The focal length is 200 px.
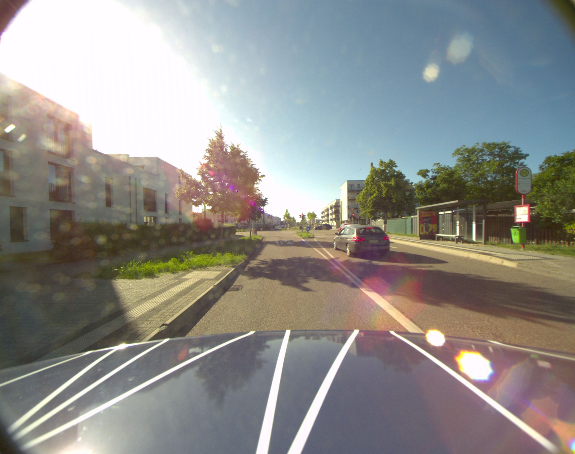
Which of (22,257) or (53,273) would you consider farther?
(22,257)

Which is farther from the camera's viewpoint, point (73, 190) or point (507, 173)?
point (507, 173)

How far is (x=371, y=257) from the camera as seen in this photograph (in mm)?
10134

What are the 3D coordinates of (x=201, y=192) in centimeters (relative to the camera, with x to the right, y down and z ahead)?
(-475, -199, 1100)

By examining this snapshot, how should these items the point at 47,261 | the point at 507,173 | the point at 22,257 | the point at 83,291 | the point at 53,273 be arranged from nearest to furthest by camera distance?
the point at 83,291, the point at 53,273, the point at 47,261, the point at 22,257, the point at 507,173

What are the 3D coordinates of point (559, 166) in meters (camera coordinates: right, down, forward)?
(37.21, -8.60, 27.76)

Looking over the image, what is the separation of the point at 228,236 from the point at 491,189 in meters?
38.6

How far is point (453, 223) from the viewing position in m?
12.9

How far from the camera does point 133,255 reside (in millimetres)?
10328

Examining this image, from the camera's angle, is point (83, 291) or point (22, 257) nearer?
point (83, 291)

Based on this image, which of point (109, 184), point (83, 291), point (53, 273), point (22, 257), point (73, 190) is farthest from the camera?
point (109, 184)

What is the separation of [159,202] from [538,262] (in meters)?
28.1

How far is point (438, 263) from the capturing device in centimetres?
793

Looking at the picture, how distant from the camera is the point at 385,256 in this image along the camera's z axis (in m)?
9.13

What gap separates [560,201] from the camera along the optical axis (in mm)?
9050

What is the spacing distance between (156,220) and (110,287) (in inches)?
787

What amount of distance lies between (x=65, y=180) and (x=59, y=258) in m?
7.77

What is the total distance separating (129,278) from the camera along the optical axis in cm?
562

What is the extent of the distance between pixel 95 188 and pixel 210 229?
912 centimetres

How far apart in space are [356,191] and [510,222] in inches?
2301

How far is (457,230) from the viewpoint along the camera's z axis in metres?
12.5

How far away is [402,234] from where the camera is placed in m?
21.3

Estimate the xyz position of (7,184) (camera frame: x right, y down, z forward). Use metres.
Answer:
(-14.45, -2.31, 10.37)
